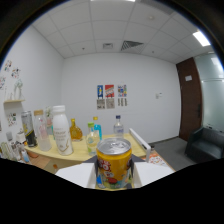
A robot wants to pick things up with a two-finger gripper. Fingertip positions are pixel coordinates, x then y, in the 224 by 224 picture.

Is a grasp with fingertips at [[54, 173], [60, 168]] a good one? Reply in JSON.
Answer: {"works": true}

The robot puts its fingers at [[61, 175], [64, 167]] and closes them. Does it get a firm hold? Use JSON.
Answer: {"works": false, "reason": "slips"}

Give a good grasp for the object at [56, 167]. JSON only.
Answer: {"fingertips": [[53, 171], [61, 169]]}

